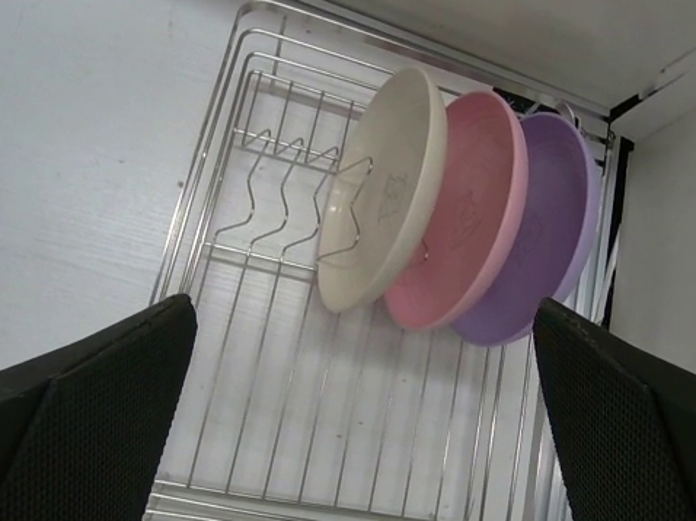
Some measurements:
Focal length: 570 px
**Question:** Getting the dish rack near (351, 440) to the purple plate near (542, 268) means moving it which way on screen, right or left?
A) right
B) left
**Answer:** A)

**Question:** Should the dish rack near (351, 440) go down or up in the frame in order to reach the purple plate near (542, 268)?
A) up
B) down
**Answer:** A)

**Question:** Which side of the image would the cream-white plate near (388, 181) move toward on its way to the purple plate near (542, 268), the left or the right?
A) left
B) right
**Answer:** B)

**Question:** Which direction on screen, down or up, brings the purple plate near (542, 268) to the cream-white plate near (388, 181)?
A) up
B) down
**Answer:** A)

